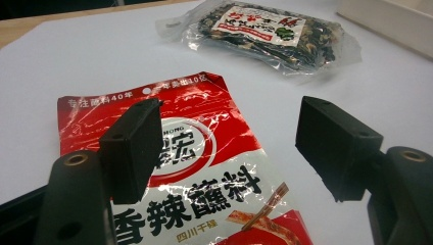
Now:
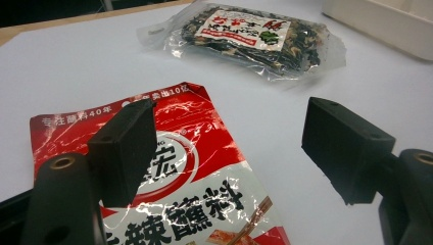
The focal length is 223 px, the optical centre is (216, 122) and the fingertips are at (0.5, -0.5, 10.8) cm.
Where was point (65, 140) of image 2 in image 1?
[88, 121]
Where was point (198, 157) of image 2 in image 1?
[216, 143]
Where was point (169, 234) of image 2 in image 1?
[188, 212]
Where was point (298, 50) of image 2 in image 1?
[313, 46]
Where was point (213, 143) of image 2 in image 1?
[231, 131]
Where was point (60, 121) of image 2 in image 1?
[84, 104]
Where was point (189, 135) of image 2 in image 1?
[207, 122]
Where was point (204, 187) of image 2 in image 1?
[222, 171]
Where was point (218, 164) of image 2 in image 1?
[235, 151]
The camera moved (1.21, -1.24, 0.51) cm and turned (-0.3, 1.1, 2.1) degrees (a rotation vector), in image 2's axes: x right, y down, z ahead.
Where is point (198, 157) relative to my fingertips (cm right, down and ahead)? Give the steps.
Same point in image 1: (216, 143)
Lens distortion: small
Corrected for the turn = (216, 143) rotated by (0.3, -1.1, -2.1) degrees = (212, 142)
Disparity in y = 142 - 157 = -15 px
Pixels from centre = 142 - 122 = 20 px
Depth = (focal length * move down - pixels from centre * move ahead) / disparity = (223 * (-1.24) - 20 * 0.51) / (-15) = (-276.52 - 10.2) / (-15) = -286.72 / (-15) = 19.1 cm
Right of the camera = (x - centre x) * depth / focal length = (198 - 216) * 19.1 / 223 = -1.5 cm
Down from the camera = (y - centre y) * depth / focal length = (157 - 122) * 19.1 / 223 = 3.0 cm
Offset = (right, down, depth) - fingertips = (-1.5, 3.0, 19.1) - (0.5, -0.5, 10.8) = (-2.0, 3.5, 8.3) cm
Between the fingers? no
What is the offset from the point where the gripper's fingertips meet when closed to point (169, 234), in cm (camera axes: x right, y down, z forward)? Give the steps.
Same point in image 1: (188, 212)
Lens distortion: small
Corrected for the turn = (188, 212) rotated by (0.3, -1.1, -2.1) degrees = (187, 212)
Disparity in y = 212 - 234 = -22 px
Pixels from centre = 212 - 122 = 90 px
Depth = (focal length * move down - pixels from centre * move ahead) / disparity = (223 * (-1.24) - 90 * 0.51) / (-22) = (-276.52 - 45.9) / (-22) = -322.42 / (-22) = 14.7 cm
Right of the camera = (x - centre x) * depth / focal length = (169 - 216) * 14.7 / 223 = -3.1 cm
Down from the camera = (y - centre y) * depth / focal length = (234 - 122) * 14.7 / 223 = 7.4 cm
Offset = (right, down, depth) - fingertips = (-3.1, 7.4, 14.7) - (0.5, -0.5, 10.8) = (-3.6, 7.9, 3.9) cm
Between the fingers? no
